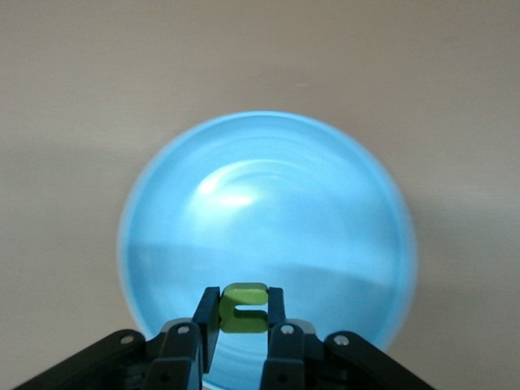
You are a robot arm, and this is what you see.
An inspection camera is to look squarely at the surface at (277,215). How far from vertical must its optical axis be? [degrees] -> 1
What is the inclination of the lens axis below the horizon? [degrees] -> 84
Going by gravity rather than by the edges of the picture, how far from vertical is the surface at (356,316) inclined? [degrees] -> 56
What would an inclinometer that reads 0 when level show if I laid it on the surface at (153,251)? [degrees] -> 25
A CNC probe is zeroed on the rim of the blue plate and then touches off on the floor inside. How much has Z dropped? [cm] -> 2.2
